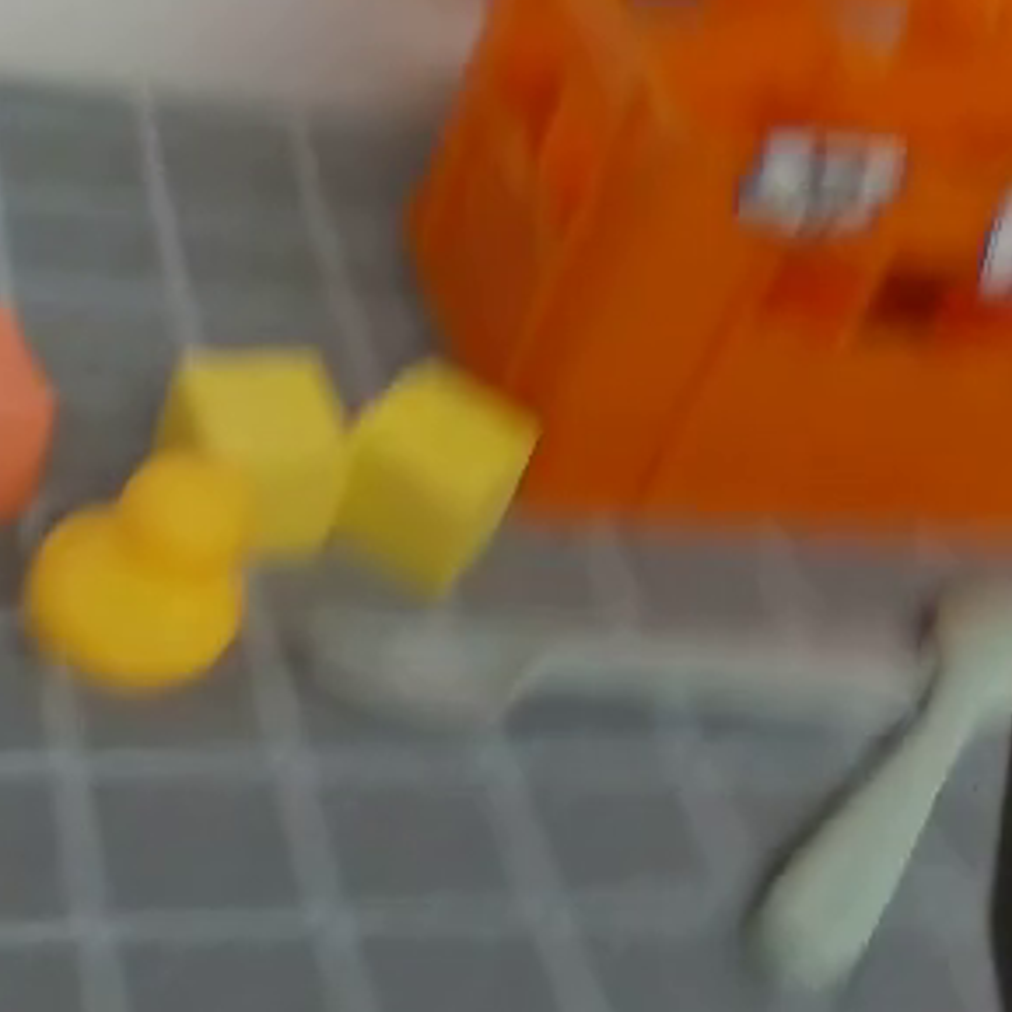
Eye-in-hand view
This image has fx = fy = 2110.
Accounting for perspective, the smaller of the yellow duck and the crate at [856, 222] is the yellow duck.
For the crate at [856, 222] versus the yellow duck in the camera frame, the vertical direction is up.
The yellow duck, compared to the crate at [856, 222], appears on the left side in the image.
